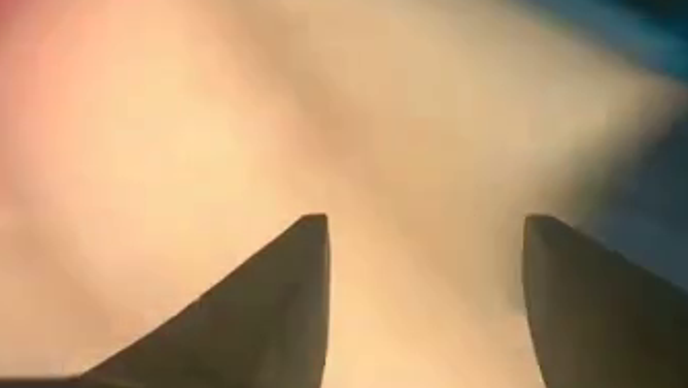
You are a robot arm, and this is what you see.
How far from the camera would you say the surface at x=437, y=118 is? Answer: The depth is 27.8 cm.
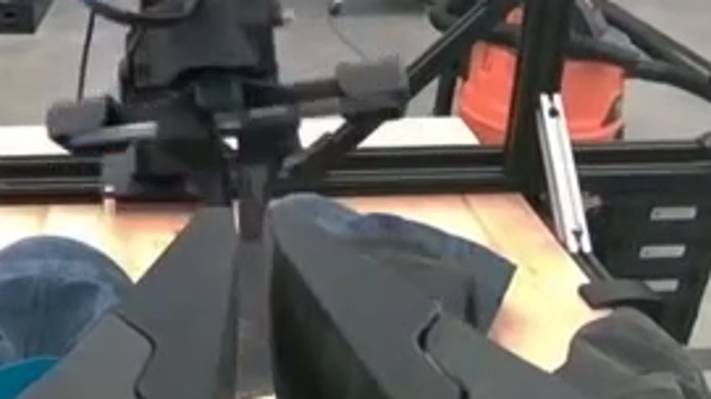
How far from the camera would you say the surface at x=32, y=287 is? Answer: The depth is 60.3 cm.
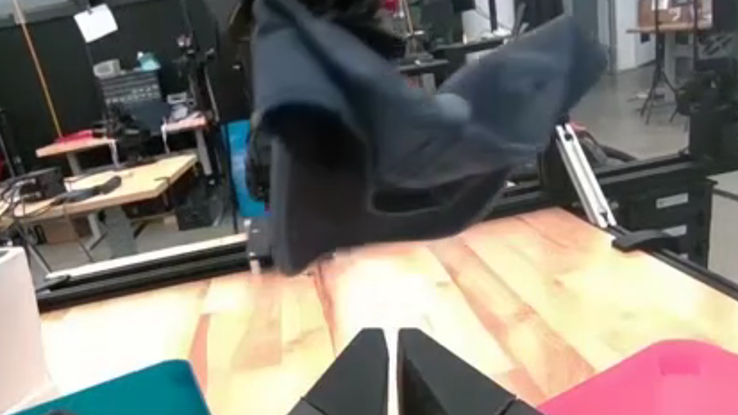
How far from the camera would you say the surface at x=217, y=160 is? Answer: The depth is 411.3 cm.
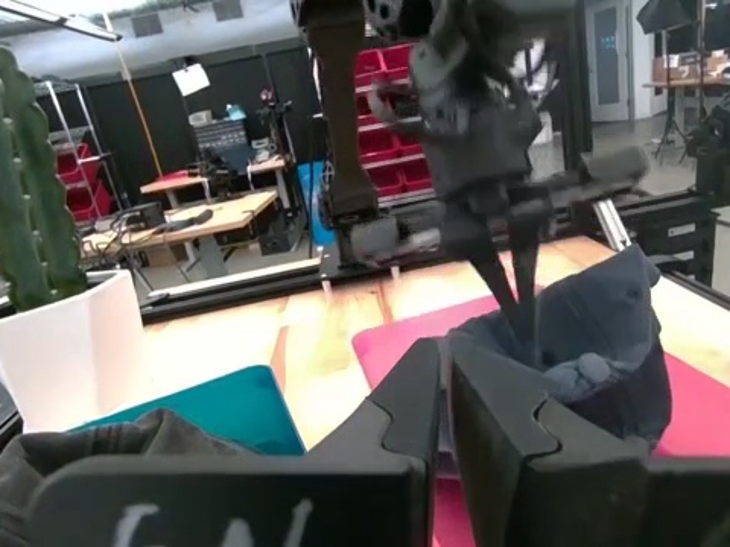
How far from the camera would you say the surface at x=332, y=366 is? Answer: The depth is 53.7 cm.
